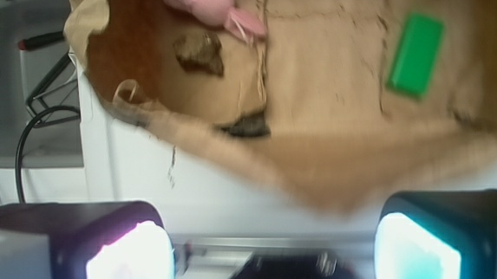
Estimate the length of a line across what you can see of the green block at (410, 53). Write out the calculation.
Real size: about 3.6 cm
Edges: (396, 49), (436, 62)
Apparent size = sqrt((436 - 396)^2 + (62 - 49)^2) = 42 px
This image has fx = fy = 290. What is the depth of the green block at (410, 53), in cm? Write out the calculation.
Depth = focal length * real size / apparent size = 290 * 3.6 / 42 = 24.9 cm
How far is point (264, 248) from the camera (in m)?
0.265
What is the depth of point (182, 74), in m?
0.253
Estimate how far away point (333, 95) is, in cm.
25.4
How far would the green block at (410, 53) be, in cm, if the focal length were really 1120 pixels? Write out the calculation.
Depth = focal length * real size / apparent size = 1120 * 3.6 / 42 = 96.0 cm
